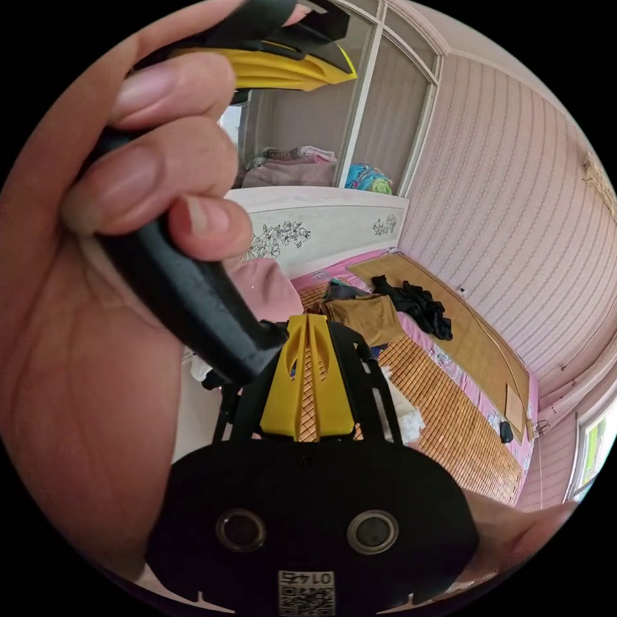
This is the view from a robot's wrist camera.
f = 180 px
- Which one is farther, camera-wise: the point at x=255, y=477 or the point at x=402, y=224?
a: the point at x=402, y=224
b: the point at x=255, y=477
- a
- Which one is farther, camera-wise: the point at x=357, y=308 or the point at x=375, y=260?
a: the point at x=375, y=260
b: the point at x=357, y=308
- a
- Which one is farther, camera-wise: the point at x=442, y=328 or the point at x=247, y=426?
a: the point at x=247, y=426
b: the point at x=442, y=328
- b
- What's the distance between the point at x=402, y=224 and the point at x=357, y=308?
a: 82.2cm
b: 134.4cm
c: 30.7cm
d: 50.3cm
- b
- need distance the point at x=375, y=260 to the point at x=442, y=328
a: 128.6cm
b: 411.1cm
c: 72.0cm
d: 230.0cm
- c
